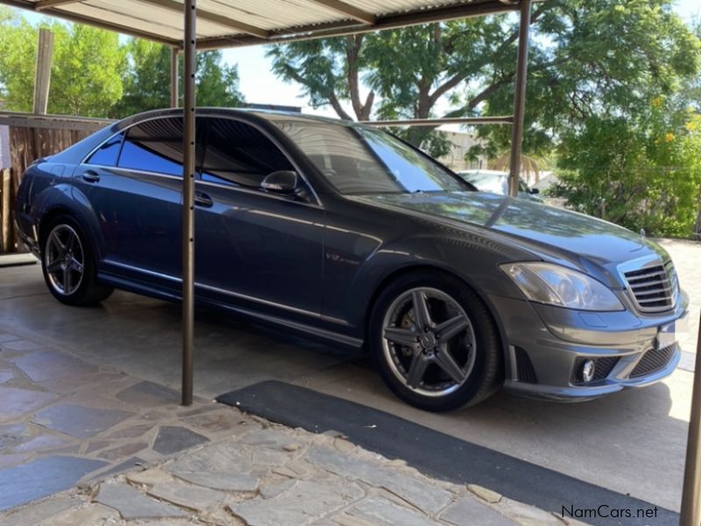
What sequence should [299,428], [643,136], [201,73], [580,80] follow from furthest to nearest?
[201,73] > [580,80] > [643,136] > [299,428]

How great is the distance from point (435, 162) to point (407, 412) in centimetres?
238

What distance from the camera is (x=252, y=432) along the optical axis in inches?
134

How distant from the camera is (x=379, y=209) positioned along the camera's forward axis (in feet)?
13.2

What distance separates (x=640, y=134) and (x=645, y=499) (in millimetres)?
12270

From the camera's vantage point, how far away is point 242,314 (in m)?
4.56

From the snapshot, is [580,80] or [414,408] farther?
[580,80]

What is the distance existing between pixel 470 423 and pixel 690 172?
1169 centimetres

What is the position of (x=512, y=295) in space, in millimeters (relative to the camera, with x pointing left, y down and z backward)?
(-803, 163, -3438)

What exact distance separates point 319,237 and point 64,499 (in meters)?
2.04

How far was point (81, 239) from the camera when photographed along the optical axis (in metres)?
5.55

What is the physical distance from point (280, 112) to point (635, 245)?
8.44 ft

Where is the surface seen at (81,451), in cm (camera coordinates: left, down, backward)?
(121, 85, -312)

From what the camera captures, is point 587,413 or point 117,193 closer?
point 587,413

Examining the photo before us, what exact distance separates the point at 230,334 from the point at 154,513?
269 cm

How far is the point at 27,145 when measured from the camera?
789cm

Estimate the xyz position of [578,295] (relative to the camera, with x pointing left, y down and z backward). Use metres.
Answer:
(-1.12, 0.16, -3.41)

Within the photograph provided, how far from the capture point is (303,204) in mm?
4250

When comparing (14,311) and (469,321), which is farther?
(14,311)

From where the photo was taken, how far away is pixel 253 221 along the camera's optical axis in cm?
443

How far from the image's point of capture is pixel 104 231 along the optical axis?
5.32m

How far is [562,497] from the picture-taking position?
9.55 ft

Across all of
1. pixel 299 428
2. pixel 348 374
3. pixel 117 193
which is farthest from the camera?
pixel 117 193
